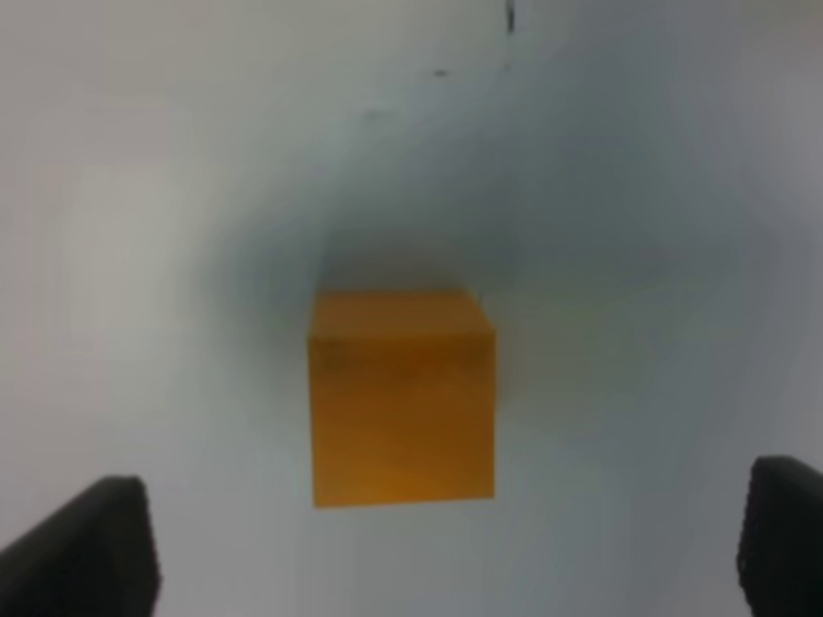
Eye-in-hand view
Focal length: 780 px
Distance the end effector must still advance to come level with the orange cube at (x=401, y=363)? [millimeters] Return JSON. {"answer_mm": 47}
